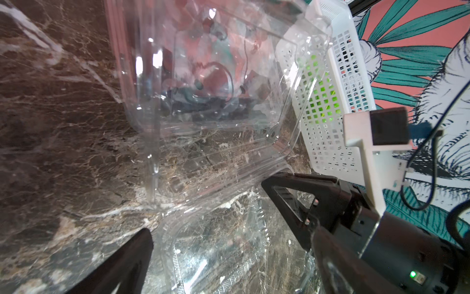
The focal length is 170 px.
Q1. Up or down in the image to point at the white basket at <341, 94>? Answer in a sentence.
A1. To aim directly at the white basket at <341, 94>, the end effector must shift, in its own camera frame, up.

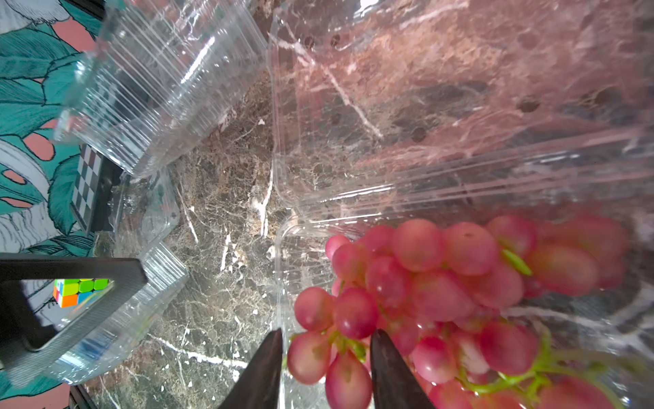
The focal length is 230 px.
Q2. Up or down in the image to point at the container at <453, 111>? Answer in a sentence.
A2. To aim directly at the container at <453, 111>, the end effector must shift, in its own camera frame, up.

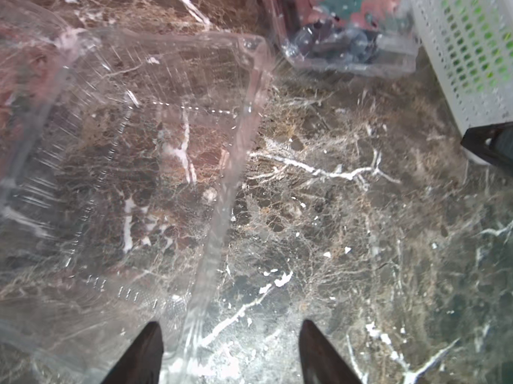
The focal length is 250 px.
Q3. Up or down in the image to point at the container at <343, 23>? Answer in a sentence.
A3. To aim directly at the container at <343, 23>, the end effector must shift, in its own camera frame, up.

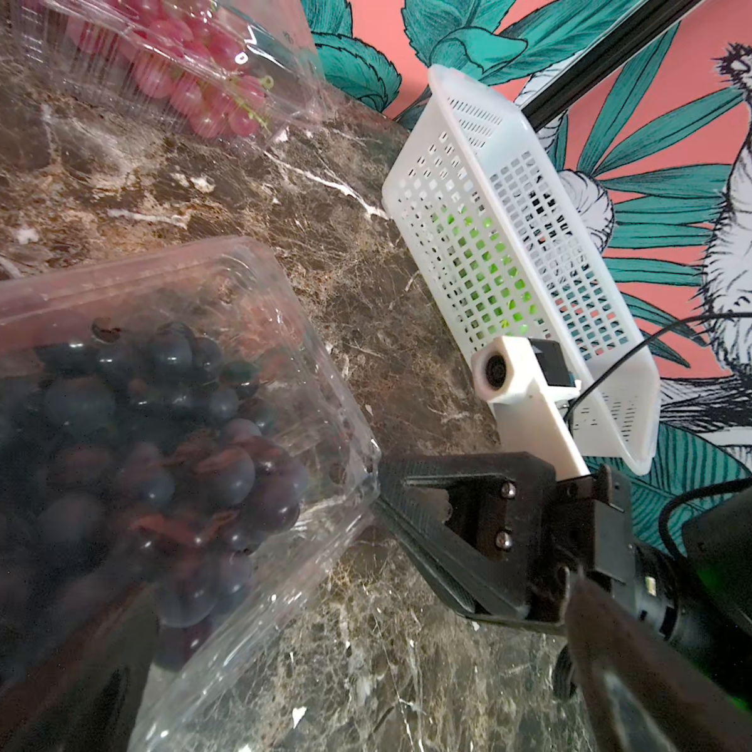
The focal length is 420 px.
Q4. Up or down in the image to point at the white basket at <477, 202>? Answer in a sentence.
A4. To aim directly at the white basket at <477, 202>, the end effector must shift, in its own camera frame, up.

